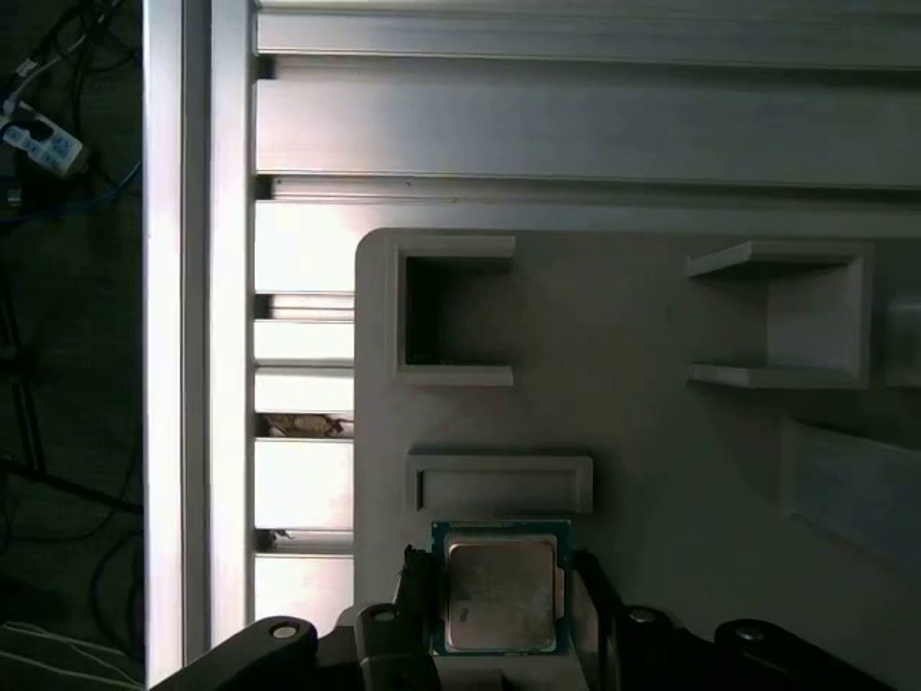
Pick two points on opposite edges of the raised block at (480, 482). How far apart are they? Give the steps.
True size ≈ 5.8 cm
Edges: (405, 482), (593, 482)
Apparent size = 593 - 405 = 188 px
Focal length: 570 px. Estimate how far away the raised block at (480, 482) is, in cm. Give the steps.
Depth = focal length * true size / apparent size = 570 * 5.8 / 188 = 17.6 cm
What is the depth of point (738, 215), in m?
0.191
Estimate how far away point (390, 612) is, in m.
0.114
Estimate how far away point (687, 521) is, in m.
0.187
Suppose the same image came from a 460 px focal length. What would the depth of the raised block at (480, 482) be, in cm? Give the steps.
Depth = focal length * true size / apparent size = 460 * 5.8 / 188 = 14.2 cm
